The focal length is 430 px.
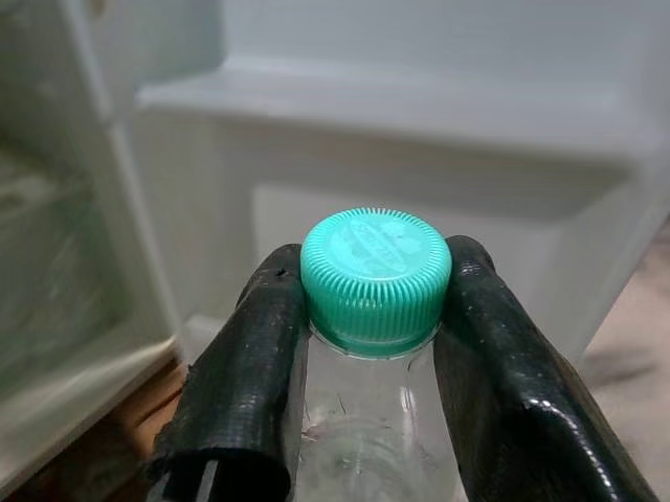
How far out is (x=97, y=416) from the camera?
0.540 metres

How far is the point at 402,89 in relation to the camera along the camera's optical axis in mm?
261

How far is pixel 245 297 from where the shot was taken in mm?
77

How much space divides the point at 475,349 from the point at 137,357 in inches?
23.01

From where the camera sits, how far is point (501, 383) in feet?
0.198

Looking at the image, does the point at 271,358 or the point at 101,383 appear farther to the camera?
the point at 101,383

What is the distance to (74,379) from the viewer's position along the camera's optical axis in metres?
0.555

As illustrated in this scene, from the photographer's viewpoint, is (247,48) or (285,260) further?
(247,48)

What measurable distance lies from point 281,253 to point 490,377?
0.168 ft

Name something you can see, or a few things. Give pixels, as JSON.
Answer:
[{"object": "clear bottle", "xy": [367, 439]}]

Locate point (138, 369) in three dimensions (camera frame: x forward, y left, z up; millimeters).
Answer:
(563, 263, -165)

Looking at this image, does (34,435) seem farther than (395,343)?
Yes

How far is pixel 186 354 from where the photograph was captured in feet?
1.551

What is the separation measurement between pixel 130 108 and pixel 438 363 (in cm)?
29.2

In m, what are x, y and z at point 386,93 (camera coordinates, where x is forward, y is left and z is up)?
(0.264, -0.033, 0.097)

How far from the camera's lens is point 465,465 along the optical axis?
0.071 meters

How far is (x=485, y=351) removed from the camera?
0.065 m

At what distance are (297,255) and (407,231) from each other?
0.081ft
